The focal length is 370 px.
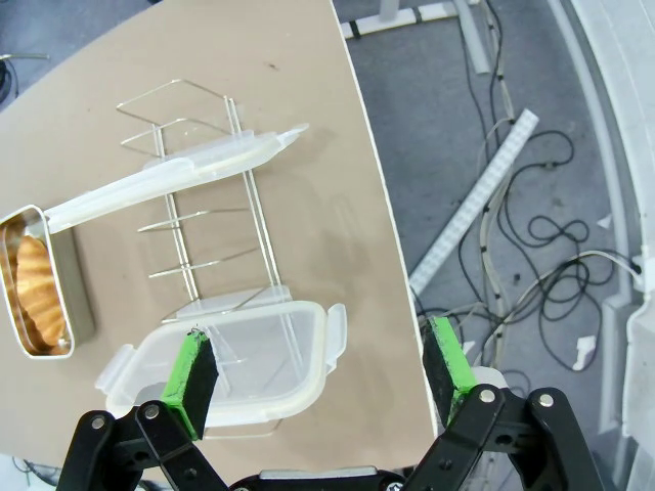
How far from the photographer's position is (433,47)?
112.3cm

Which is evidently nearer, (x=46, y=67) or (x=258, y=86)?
(x=258, y=86)

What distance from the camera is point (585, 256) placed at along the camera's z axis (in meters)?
1.160

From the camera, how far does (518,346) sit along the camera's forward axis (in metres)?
1.243

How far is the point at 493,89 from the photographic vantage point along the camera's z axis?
1120mm

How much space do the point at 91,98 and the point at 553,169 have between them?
133.7cm

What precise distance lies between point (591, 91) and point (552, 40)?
0.792 feet

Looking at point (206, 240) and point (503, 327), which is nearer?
point (206, 240)

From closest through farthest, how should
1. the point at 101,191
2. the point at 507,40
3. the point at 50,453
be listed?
the point at 101,191
the point at 50,453
the point at 507,40

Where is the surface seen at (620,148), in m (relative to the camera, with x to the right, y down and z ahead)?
(1.084, -0.389, 1.035)

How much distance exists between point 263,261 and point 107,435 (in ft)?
0.946

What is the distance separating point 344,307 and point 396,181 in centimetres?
93.1

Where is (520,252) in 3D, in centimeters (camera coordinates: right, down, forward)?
(67.6, -0.6, 119.3)

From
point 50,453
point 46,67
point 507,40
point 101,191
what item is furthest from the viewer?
point 46,67

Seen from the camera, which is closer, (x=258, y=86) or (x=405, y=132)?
(x=258, y=86)

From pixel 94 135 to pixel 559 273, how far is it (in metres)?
1.404

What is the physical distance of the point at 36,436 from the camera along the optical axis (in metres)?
0.465

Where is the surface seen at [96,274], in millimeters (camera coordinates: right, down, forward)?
(-279, 25, 392)

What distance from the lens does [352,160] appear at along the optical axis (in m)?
0.339

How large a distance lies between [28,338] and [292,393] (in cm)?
41.1

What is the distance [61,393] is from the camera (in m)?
0.433

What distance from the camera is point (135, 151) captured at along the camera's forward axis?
0.363 meters

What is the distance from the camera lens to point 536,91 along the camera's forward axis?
1.099m
